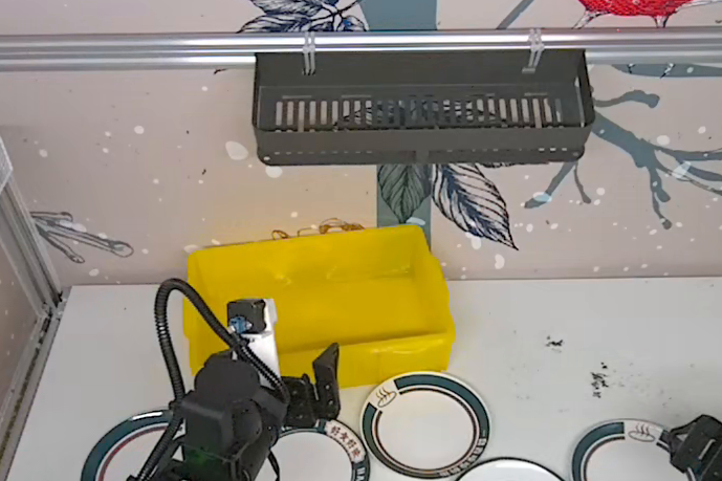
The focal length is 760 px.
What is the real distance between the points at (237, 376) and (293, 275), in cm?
57.6
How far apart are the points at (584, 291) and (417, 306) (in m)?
0.274
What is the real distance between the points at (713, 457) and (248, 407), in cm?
49.2
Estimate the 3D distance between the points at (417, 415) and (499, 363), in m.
0.160
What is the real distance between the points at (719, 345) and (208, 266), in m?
0.807
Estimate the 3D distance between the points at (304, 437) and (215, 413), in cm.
42.7
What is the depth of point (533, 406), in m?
1.096
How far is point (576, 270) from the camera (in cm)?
128.0
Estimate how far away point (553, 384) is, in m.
1.124
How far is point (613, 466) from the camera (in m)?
1.016
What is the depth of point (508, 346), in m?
1.178
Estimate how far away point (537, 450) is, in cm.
104.2
